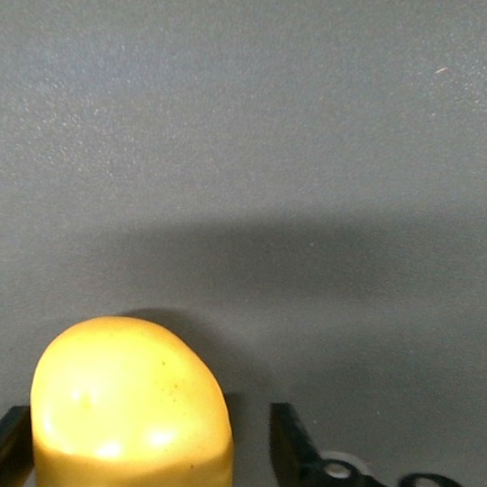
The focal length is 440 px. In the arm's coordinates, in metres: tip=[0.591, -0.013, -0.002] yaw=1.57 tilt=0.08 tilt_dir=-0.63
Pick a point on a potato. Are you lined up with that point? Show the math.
Potato: pixel (129, 431)
Spot straight below the gripper: (153, 436)
Gap right in the picture ≈ 0.000 m
Gap up in the picture ≈ 0.027 m
Picture right, in the arm's axes = (cos(yaw), sin(yaw)) = (cos(1.57), sin(1.57)) = (0.001, 1.000)
Picture up, in the arm's axes = (-sin(yaw), cos(yaw)) = (-1.000, 0.001)
Move = gap right × picture right + gap up × picture up = 0.000 × (0.001, 1.000) + 0.027 × (-1.000, 0.001) = (-0.027, 0.000) m
Target = tip + move = (0.591, -0.013) + (-0.027, 0.000) = (0.564, -0.013) m
Length of the move = √((-0.027)² + 0.000²) = 0.027 m
Lined up (within 0.02 m)? 0.027 ≥ 0.02, so no
